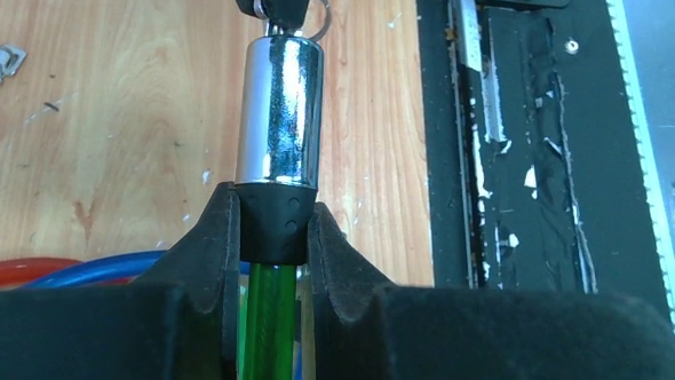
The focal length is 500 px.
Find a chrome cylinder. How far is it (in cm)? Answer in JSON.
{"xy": [279, 141], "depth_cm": 12.2}
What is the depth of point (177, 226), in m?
0.28
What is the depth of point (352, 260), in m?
0.10
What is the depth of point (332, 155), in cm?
30.5
